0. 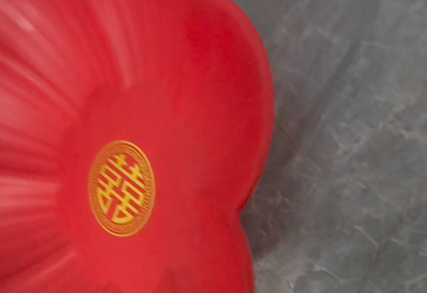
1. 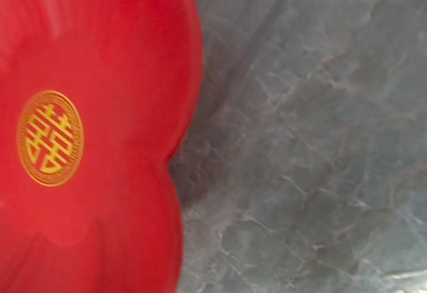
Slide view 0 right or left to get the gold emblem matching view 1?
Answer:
left
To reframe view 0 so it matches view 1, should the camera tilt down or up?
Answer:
down
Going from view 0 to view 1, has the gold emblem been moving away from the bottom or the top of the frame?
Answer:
the bottom
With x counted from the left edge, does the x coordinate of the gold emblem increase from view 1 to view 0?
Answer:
yes
